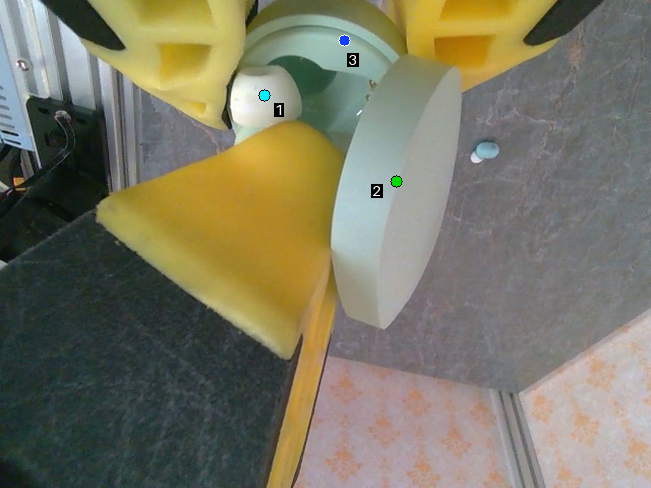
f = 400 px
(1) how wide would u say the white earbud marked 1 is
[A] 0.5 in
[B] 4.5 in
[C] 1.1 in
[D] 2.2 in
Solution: [A] 0.5 in
